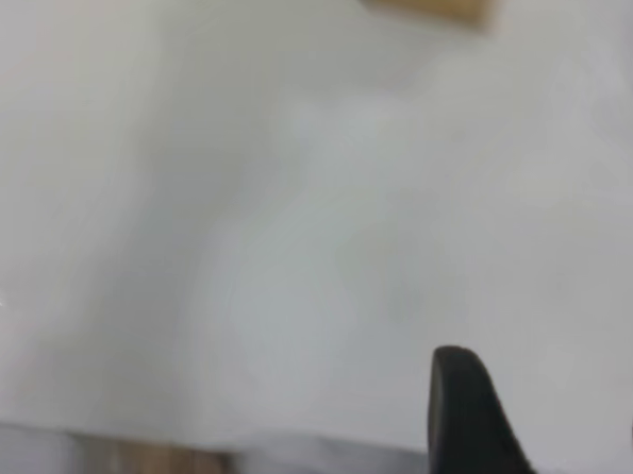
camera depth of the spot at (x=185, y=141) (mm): 376
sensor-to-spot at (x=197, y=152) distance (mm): 379
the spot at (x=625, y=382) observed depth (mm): 450
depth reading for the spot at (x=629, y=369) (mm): 447
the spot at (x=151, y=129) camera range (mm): 372
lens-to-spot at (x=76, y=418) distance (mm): 444
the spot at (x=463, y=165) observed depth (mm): 390
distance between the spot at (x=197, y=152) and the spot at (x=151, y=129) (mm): 28
